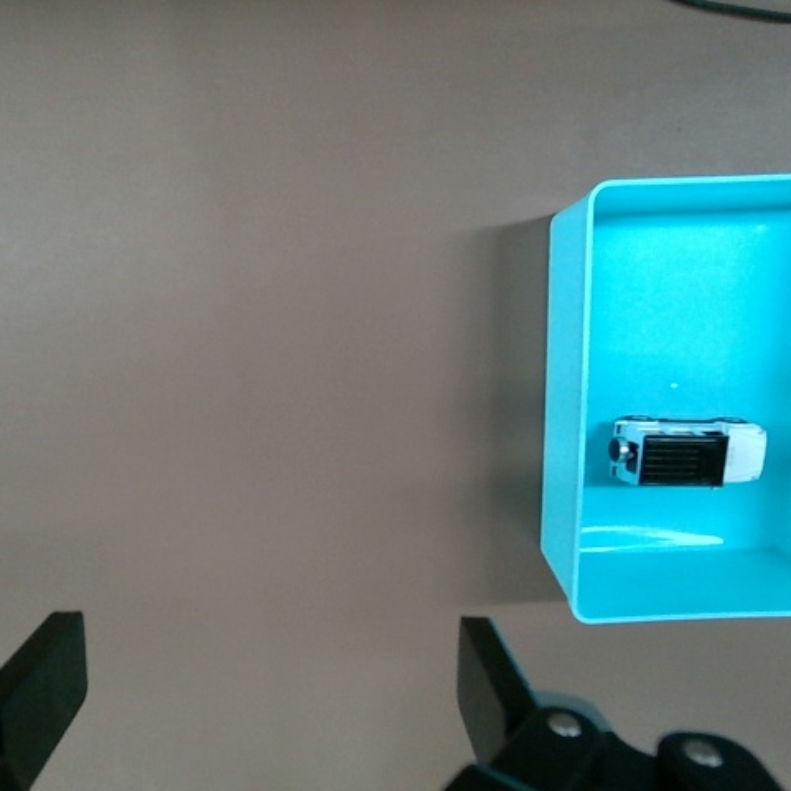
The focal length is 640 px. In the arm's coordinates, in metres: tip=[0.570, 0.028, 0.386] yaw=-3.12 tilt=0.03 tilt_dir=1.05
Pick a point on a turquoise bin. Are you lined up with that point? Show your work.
Turquoise bin: at (697, 287)
Going straight down, the gripper lands at: (308, 413)
Offset right in the picture ≈ 0.293 m
Offset up in the picture ≈ 0.094 m
Picture right, in the arm's axes = (cos(yaw), sin(yaw)) = (cos(-3.12), sin(-3.12)) = (-1.000, -0.022)
Picture up, in the arm's axes = (-sin(yaw), cos(yaw)) = (0.022, -1.000)
Move = offset right × picture right + offset up × picture up = 0.293 × (-1.000, -0.022) + 0.094 × (0.022, -1.000) = (-0.291, -0.100) m
New position = tip + move = (0.570, 0.028) + (-0.291, -0.100) = (0.279, -0.072) m
Length of the move = √((-0.291)² + (-0.100)²) = 0.308 m
Lined up (within 0.02 m)? 0.308 ≥ 0.02, so no
